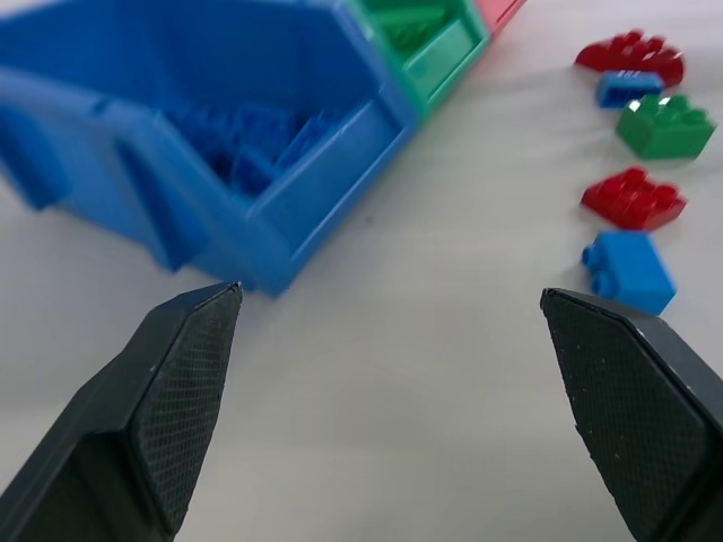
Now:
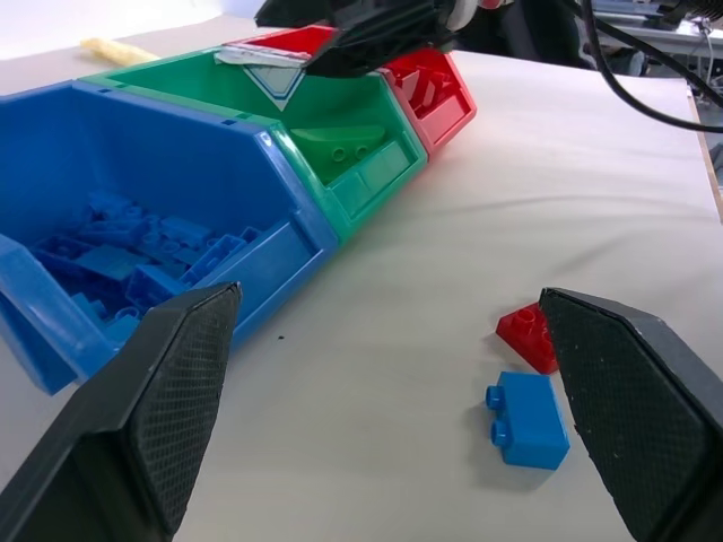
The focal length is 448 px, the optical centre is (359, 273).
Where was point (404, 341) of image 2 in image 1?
[491, 216]
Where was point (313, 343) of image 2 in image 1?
[403, 223]
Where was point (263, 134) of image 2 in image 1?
[340, 9]
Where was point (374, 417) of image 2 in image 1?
[474, 283]
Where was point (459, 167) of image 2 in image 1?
[518, 51]
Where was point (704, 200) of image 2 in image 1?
out of view
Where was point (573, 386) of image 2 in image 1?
on the gripper
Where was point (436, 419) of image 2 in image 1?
[535, 281]
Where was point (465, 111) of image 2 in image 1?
out of view
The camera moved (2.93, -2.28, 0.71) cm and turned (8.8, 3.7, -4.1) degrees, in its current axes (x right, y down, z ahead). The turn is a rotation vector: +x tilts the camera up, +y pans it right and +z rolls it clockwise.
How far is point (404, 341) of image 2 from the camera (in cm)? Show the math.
Match in image 1: (491, 216)
Lens distortion: small
With the camera's turn undone = (491, 216) rotated by (-8.8, -3.7, 4.1) degrees = (461, 294)
Parallax in x = 461 − 404 = 57 px
Pixels from centre = 461 − 359 = 102 px
Depth = (focal length × move right − pixels from centre × move ahead) / parallax = (448 × 2.93 − 102 × 0.71) / 57 = (1312.64 − 72.42) / 57 = 1240.22 / 57 = 21.8 cm
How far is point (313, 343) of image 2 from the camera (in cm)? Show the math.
Match in image 1: (403, 223)
Lens distortion: small
With the camera's turn undone = (403, 223) rotated by (-8.8, -3.7, 4.1) degrees = (375, 294)
Parallax in x = 375 − 313 = 62 px
Pixels from centre = 375 − 359 = 16 px
Depth = (focal length × move right − pixels from centre × move ahead) / parallax = (448 × 2.93 − 16 × 0.71) / 62 = (1312.64 − 11.36) / 62 = 1301.28 / 62 = 21.0 cm
